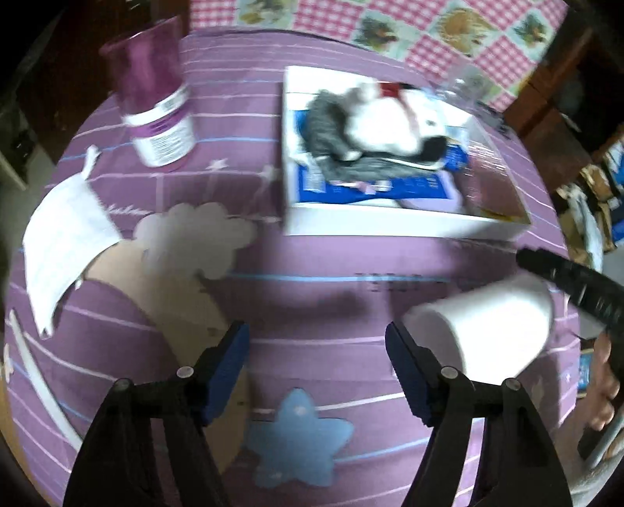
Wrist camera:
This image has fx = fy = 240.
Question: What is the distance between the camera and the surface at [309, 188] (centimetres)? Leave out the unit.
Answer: 17.6

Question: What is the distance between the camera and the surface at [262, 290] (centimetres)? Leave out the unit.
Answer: 15.1

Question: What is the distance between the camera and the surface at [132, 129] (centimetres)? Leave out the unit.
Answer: 11.8

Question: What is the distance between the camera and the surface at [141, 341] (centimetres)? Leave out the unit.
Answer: 12.1

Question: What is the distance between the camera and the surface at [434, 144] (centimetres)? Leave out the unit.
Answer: 13.3

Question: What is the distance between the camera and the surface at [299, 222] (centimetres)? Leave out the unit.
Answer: 15.0

